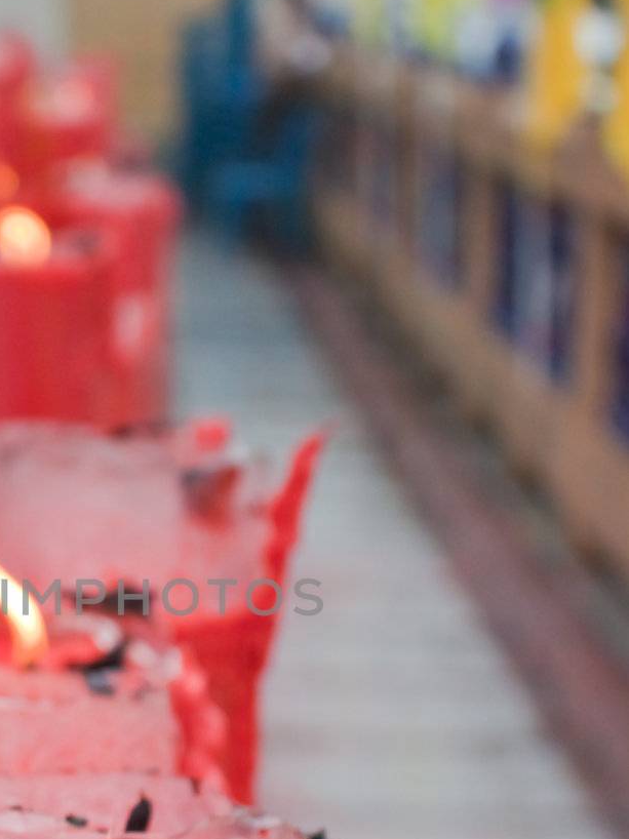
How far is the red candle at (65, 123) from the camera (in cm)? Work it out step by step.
Edges: (65, 67), (65, 169)
Physical span ≈ 8.1 cm
Span in pixels = 169 − 67 = 102 px
Focal length ≈ 8650 px
Distance = focal length × physical span ÷ span in pixels = 8650 × 8.1 ÷ 102 = 686.9 cm
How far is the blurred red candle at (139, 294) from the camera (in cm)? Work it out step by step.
Edges: (119, 167), (119, 426)
Physical span ≈ 13.5 cm
Span in pixels = 426 − 167 = 259 px
Distance = focal length × physical span ÷ span in pixels = 8650 × 13.5 ÷ 259 = 450.9 cm
